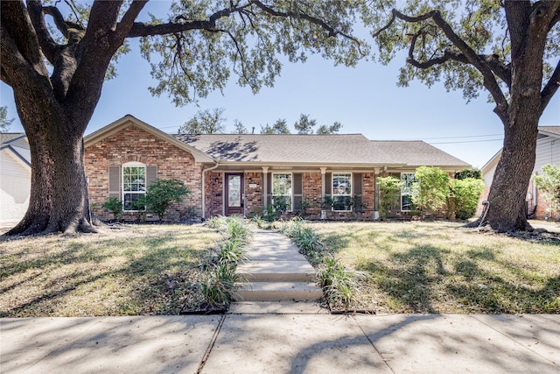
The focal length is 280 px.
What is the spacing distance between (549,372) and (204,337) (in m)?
2.68

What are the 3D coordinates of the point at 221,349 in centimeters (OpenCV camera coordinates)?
(-48, 135, 233)

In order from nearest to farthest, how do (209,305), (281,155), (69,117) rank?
(209,305), (69,117), (281,155)

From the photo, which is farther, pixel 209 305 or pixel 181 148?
pixel 181 148

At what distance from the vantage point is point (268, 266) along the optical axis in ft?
14.0

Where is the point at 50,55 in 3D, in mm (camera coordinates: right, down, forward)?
(-6366, -3637, 7781)

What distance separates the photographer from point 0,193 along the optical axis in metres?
13.3

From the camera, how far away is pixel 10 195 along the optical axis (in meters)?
13.8

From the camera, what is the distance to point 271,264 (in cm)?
436

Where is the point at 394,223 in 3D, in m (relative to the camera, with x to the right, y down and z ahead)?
(4.31, 1.39, 10.59)

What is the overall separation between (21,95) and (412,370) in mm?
8546

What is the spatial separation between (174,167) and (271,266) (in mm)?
8720

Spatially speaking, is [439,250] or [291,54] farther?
[291,54]

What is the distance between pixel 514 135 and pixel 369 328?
7560 mm

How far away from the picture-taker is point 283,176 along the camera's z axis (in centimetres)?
1300

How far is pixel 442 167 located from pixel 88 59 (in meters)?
14.0

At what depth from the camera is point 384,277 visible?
12.9ft

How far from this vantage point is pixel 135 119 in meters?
11.2

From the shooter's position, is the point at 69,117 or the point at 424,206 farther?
the point at 424,206

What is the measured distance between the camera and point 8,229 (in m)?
8.26

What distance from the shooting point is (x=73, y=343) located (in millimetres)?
2465

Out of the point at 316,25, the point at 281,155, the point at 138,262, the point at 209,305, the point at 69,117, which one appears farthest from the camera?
the point at 281,155

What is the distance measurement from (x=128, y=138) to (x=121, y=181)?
1794 millimetres
